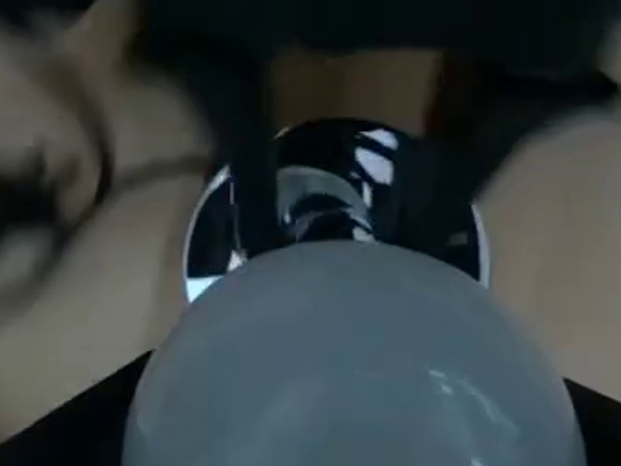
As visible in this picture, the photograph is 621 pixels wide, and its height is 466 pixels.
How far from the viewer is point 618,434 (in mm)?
75

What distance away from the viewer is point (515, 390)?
0.234 feet

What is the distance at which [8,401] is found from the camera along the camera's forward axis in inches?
7.97

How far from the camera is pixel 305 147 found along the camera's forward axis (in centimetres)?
18.9

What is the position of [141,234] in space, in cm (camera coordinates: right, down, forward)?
(-5.8, 0.1, 19.9)

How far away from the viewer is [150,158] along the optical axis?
0.644ft

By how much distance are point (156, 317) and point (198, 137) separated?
0.064 m

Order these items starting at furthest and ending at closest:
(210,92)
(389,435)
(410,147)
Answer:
1. (410,147)
2. (210,92)
3. (389,435)

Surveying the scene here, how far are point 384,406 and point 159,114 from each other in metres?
0.152

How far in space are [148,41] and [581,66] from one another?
8.8 centimetres

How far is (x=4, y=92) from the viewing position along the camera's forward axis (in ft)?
0.618

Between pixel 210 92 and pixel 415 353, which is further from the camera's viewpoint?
pixel 210 92

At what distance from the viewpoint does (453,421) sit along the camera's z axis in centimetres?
6.7

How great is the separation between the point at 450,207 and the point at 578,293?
8.9 cm

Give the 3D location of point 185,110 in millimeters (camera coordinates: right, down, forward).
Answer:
(-41, -40, 195)

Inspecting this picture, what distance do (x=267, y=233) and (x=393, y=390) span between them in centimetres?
9.9

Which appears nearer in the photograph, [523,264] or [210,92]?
[210,92]

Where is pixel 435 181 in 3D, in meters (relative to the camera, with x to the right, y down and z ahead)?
(0.031, -0.013, 0.153)

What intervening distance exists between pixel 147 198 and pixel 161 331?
0.047 meters

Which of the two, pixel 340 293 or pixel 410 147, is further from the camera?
pixel 410 147

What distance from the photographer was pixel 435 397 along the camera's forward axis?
67 millimetres

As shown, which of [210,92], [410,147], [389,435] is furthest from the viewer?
[410,147]

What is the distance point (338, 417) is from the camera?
0.218 feet
